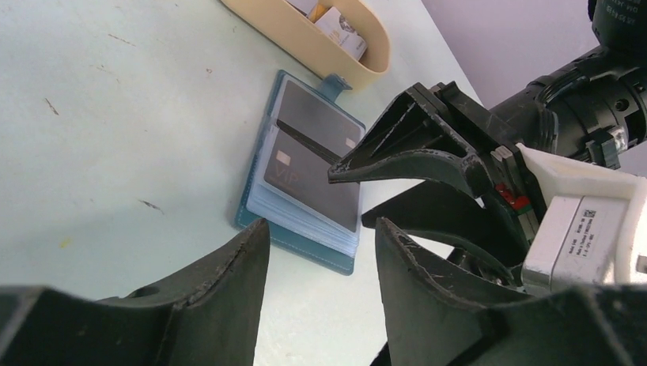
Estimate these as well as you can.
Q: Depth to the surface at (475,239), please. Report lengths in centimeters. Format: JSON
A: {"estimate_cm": 19.8}
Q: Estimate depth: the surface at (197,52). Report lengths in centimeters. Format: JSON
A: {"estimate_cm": 25.4}
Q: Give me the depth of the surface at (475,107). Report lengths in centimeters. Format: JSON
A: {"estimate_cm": 18.1}
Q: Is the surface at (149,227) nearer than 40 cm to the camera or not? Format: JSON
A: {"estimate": true}
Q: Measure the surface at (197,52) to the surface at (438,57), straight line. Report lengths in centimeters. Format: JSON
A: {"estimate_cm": 44.1}
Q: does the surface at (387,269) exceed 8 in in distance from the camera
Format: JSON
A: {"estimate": false}
